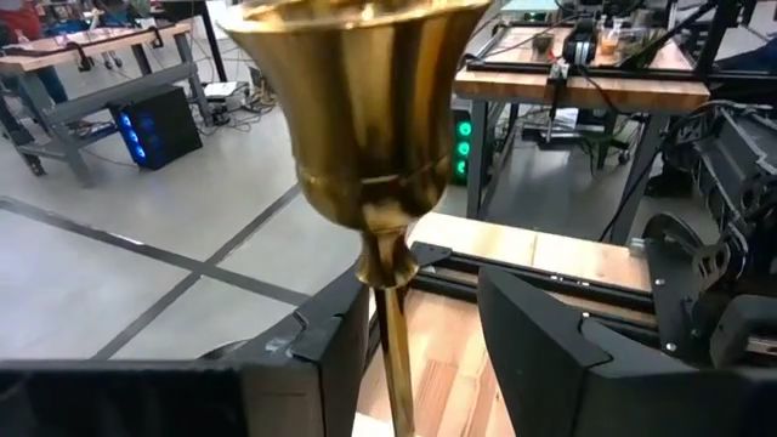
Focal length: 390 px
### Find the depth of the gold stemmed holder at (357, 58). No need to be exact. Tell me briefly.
6 cm or so.

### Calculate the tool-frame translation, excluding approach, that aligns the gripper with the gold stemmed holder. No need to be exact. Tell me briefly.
Adjust 2 cm to the left and 6 cm up.

